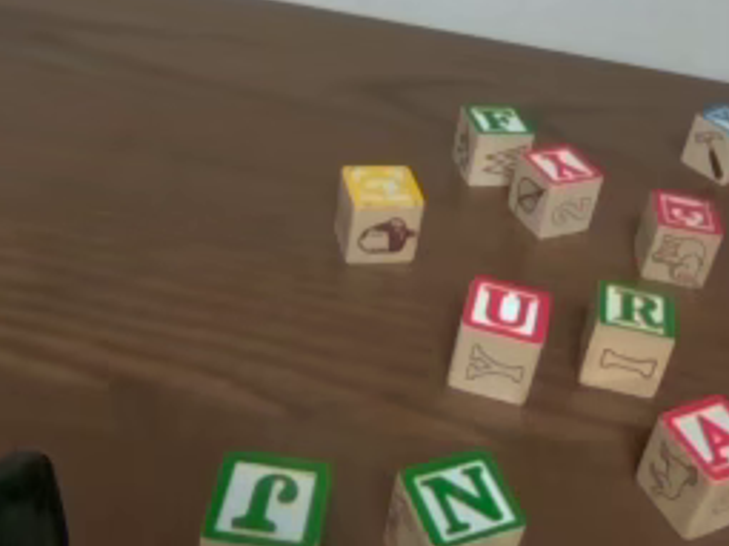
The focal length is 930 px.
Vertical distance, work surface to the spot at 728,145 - 24mm
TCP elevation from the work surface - 165mm
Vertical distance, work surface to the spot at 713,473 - 30mm
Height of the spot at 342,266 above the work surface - 0mm
